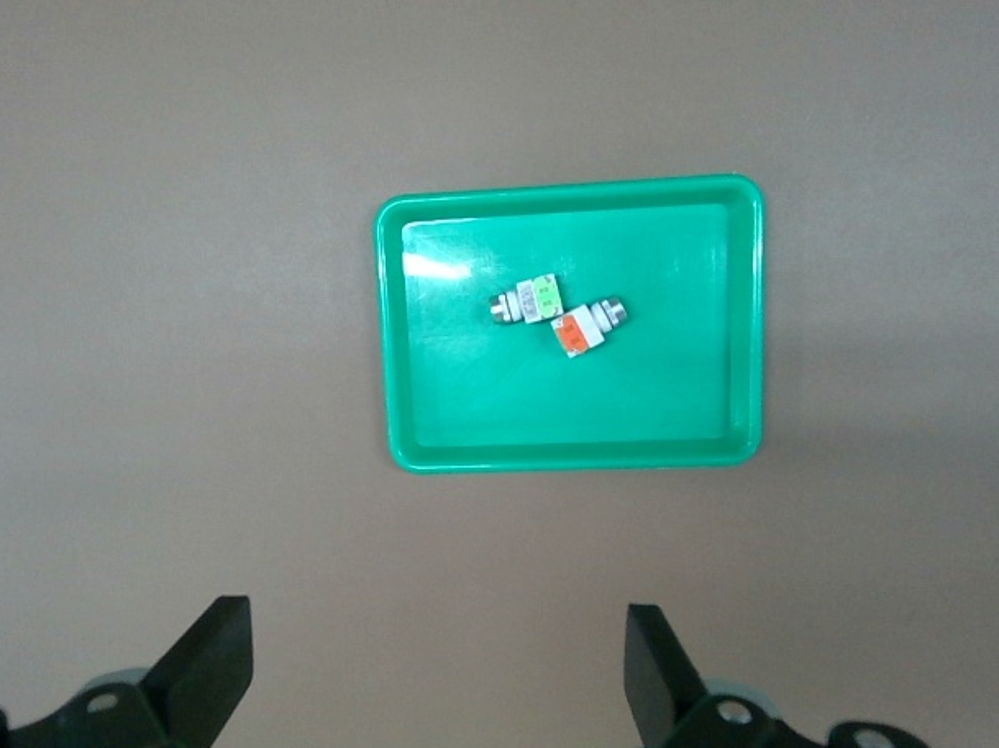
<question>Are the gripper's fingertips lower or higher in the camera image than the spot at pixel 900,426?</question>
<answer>Lower</answer>
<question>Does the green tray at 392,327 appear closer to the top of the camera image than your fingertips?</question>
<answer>Yes</answer>
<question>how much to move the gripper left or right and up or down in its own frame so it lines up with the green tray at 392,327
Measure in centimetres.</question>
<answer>Left: 6.9 cm, up: 9.2 cm</answer>
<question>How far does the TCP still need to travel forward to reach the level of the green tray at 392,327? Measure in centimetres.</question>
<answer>~42.8 cm</answer>
